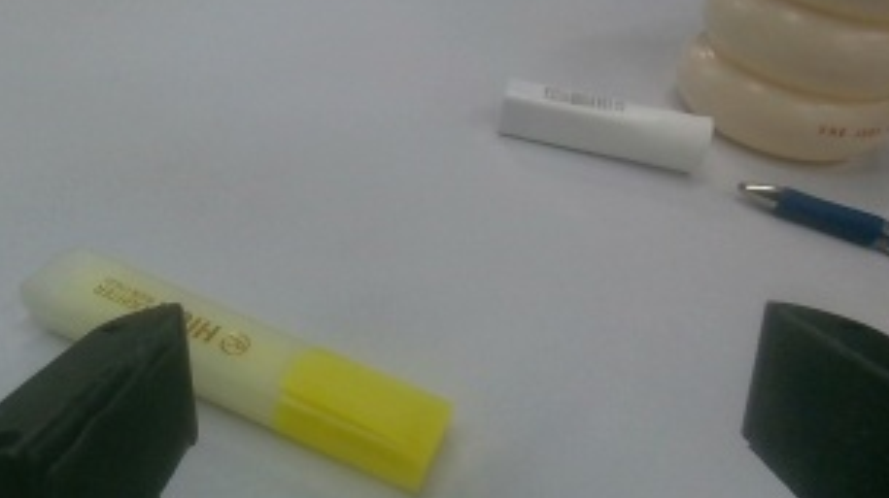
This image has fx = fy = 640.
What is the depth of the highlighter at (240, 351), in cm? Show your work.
Physical size ≈ 2.3 cm
Endpoints: (217, 403), (254, 320)
Size in the image = sqrt((254 - 217)^2 + (403 - 320)^2) = 91 px
Distance = focal length * physical size / size in the image = 640 * 2.3 / 91 = 16.2 cm
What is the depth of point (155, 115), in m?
0.266
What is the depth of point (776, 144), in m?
0.287
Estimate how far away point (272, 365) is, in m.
0.161
